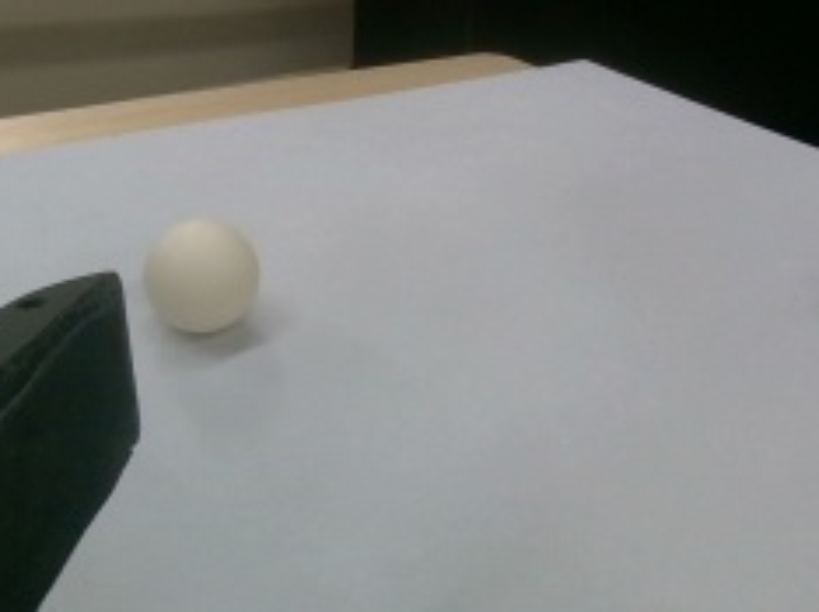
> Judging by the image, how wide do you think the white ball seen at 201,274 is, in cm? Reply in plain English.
3.7 cm wide.
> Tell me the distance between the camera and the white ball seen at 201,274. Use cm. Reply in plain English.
I'd say 25.4 cm.
